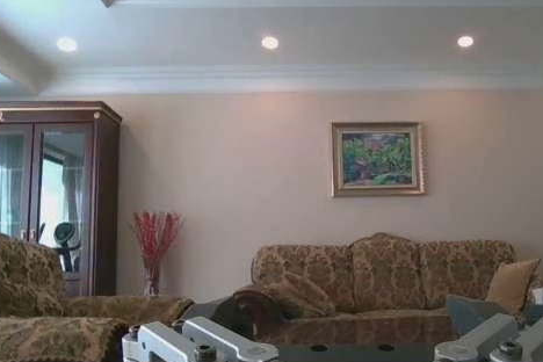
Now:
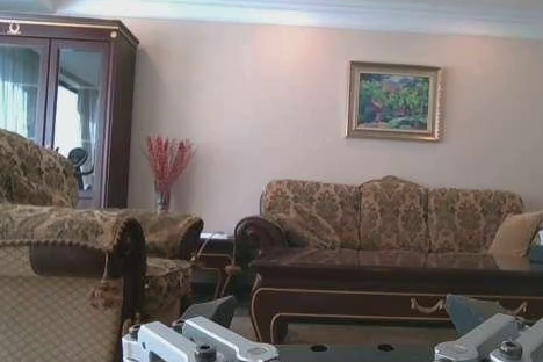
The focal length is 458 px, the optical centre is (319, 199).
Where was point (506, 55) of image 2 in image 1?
[482, 106]
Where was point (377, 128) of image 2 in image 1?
[363, 186]
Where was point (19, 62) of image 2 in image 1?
[2, 147]
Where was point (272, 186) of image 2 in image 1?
[262, 253]
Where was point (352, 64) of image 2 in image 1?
[333, 125]
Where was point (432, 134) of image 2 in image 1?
[417, 187]
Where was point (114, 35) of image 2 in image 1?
[97, 115]
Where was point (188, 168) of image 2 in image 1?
[176, 241]
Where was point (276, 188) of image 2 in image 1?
[267, 255]
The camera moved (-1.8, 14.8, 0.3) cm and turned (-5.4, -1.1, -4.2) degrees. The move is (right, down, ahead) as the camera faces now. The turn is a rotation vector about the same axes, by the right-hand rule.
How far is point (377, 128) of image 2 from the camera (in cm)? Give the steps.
Match in image 1: (363, 186)
Lens distortion: small
With the camera's turn undone = (363, 186) rotated by (5.4, 1.1, 4.2) degrees = (375, 146)
Parallax in y = 146 - 128 = 18 px
Pixels from centre = 146 - 199 = -53 px
Depth = (focal length * move down - pixels from centre * move ahead) / parallax = (458 * 14.8 - (-53) * 0.3) / 18 = (6778.4 - (-15.9)) / 18 = 6794.3 / 18 = 377.5 cm
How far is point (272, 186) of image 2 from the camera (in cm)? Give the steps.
Match in image 1: (262, 253)
Lens distortion: small
With the camera's turn undone = (262, 253) rotated by (5.4, 1.1, 4.2) degrees = (269, 206)
Parallax in y = 206 - 186 = 20 px
Pixels from centre = 206 - 199 = 7 px
Depth = (focal length * move down - pixels from centre * move ahead) / parallax = (458 * 14.8 - 7 * 0.3) / 20 = (6778.4 - 2.1) / 20 = 6776.3 / 20 = 338.8 cm
